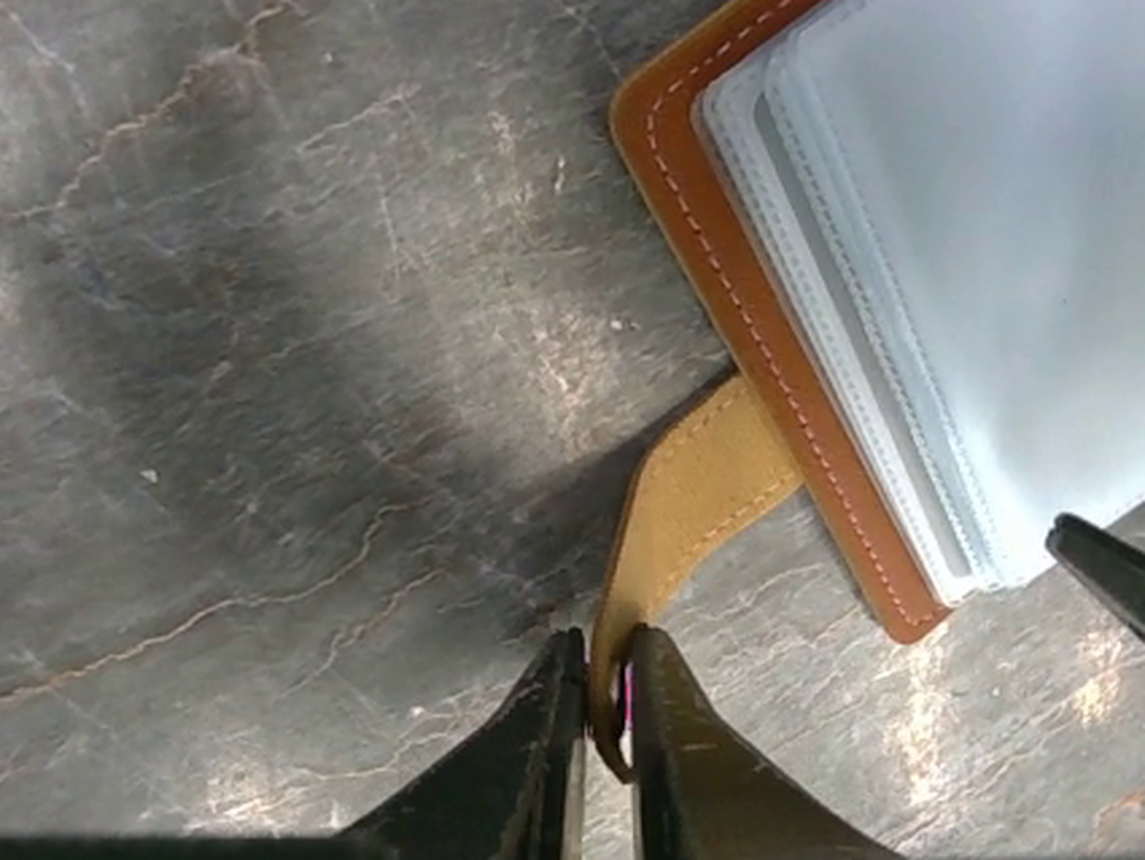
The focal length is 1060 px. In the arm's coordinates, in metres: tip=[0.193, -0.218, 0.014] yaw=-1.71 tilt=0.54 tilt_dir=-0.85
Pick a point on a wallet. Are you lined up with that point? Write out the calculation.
Wallet: pixel (946, 171)
Where the gripper would land: (590, 635)
Offset right in the image ≈ 0.040 m
Offset up in the image ≈ 0.066 m
Image right, in the arm's axes = (cos(yaw), sin(yaw)) = (cos(-1.71), sin(-1.71)) = (-0.139, -0.990)
Image up, in the arm's axes = (-sin(yaw), cos(yaw)) = (0.990, -0.139)
Move = offset right × image right + offset up × image up = 0.040 × (-0.139, -0.990) + 0.066 × (0.990, -0.139) = (0.060, -0.049) m
New position = tip + move = (0.193, -0.218) + (0.060, -0.049) = (0.253, -0.267) m
Length of the move = √(0.060² + (-0.049)²) = 0.077 m
Lined up (within 0.02 m)? 0.077 ≥ 0.02, so no
